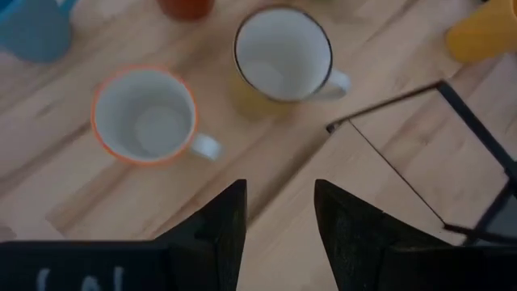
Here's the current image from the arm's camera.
Input: Which side of the image would the pale mug at 271,81 move toward on its way to the white mug at 155,97, the left or the right?
Output: left
Input: Which vertical direction in the image should the gripper move in to avoid contact with the white mug at 155,97?
Output: down
Input: If the robot picked up the white handle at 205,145, which way would it have to carry it in the image to reach the white mug at 155,97, down or up?
Output: up
